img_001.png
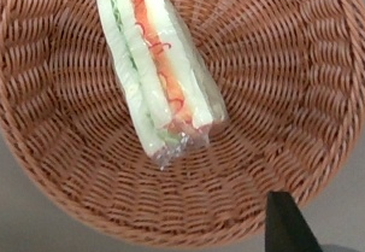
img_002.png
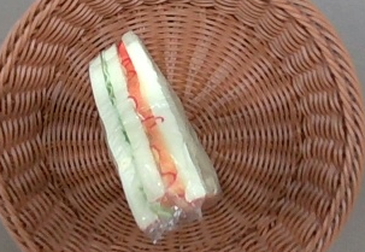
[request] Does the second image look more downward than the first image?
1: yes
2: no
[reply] 2
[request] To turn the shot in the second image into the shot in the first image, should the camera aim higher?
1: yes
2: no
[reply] 2
